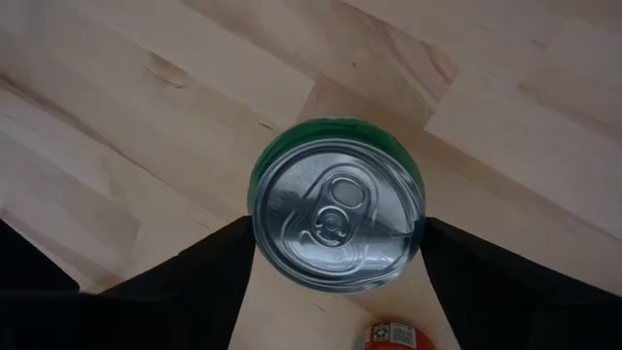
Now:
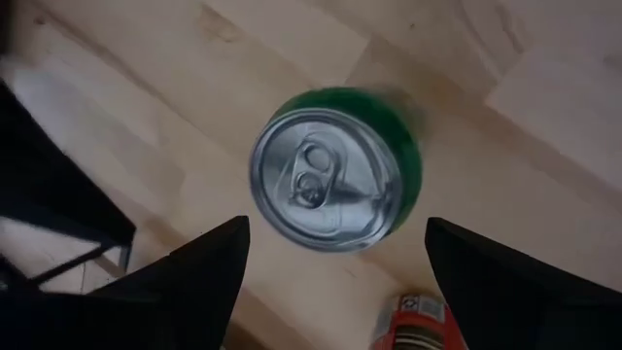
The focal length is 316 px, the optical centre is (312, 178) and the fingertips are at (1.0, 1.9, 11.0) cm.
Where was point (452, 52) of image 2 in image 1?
[392, 87]
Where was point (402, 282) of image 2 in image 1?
[374, 313]
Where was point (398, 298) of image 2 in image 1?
[370, 329]
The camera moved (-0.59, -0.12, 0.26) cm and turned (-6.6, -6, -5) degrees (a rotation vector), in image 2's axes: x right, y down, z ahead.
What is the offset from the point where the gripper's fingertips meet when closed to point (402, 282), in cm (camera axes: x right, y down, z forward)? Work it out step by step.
Match in image 1: (374, 313)
Lens distortion: small
Without the rotation = (374, 313) rotated by (6.6, 6, 5) degrees = (395, 281)
Shift in x = 395 − 402 = -7 px, too small to triangulate
Depth ≈ 24.2 cm
Right of the camera = (x − centre x) × depth ÷ focal length = (402 − 312) × 24.2 ÷ 316 = 6.9 cm
Down from the camera = (y − centre y) × depth ÷ focal length = (282 − 178) × 24.2 ÷ 316 = 8.0 cm
From the fingertips = (right, down, depth) − fingertips = (6.9, 8.0, 24.2) − (1.0, 1.9, 11.0) = (5.9, 6.1, 13.2) cm
Between the fingers? no
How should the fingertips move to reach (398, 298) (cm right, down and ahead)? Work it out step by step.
Match in image 1: (370, 329)
Lens distortion: small
Without the rotation = (370, 329) rotated by (6.6, 6, 5) degrees = (390, 295)
Shift in x = 390 − 398 = -8 px, too small to triangulate
Depth ≈ 23.5 cm
Right of the camera ≈ 6.4 cm
Down from the camera ≈ 9.1 cm
From the fingertips = (right, down, depth) − fingertips = (6.4, 9.1, 23.5) − (1.0, 1.9, 11.0) = (5.4, 7.2, 12.5) cm
Between the fingers? no
